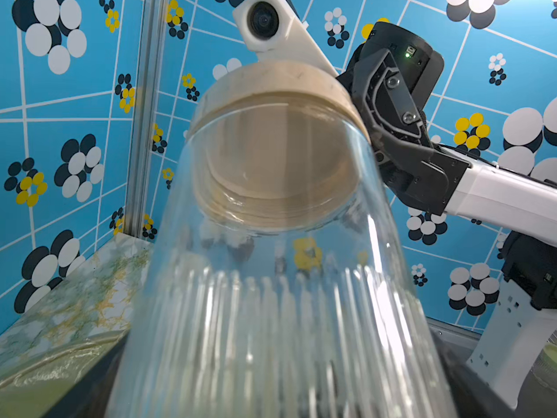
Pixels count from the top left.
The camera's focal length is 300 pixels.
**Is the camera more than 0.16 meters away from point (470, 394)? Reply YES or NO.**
NO

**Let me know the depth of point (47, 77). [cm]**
Its depth is about 42.6 centimeters.

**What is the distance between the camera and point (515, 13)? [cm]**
It's 53.5 centimeters away.

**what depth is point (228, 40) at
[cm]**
I'd estimate 61.4 centimeters.

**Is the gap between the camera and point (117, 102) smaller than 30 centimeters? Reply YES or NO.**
NO

